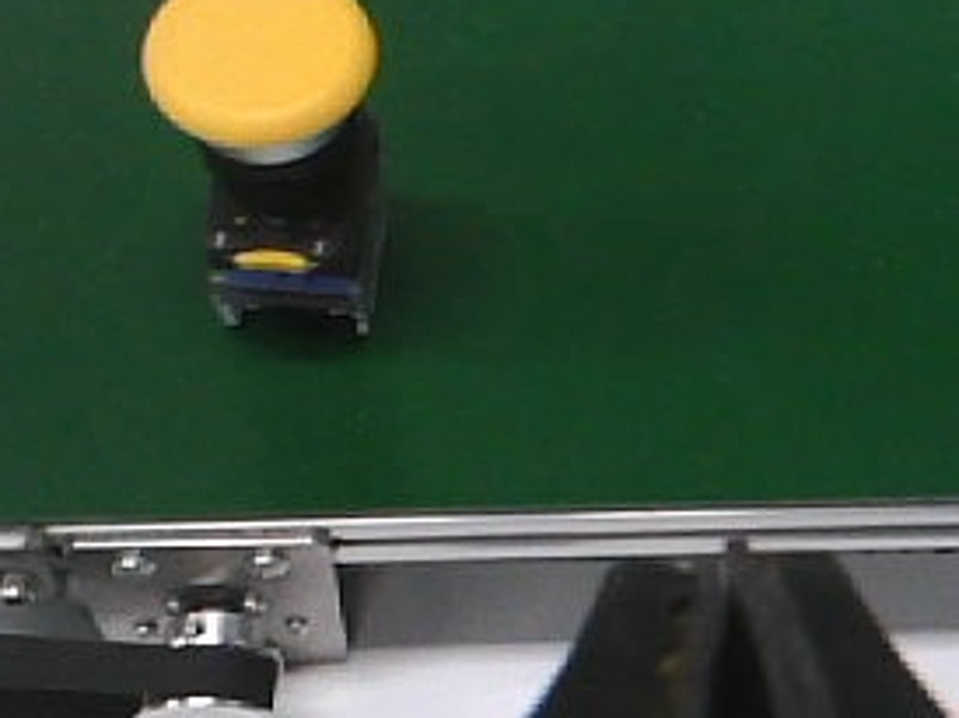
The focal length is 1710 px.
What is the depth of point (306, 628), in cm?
35.7
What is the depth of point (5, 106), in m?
0.368
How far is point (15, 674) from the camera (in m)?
0.319
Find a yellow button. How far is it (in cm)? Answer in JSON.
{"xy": [264, 47], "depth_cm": 28.8}
